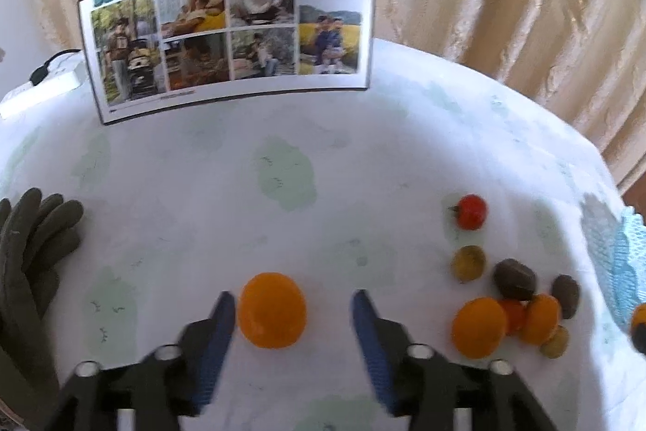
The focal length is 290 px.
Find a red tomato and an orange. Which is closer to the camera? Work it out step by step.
Red tomato: at (471, 209), depth: about 19.0 cm
Orange: at (272, 310), depth: about 13.8 cm
Depths: 13.8 < 19.0
Closer: orange
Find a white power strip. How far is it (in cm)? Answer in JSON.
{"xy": [70, 73], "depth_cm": 26.5}
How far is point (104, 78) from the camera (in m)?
0.209
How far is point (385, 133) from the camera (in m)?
0.253
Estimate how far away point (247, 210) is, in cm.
19.9
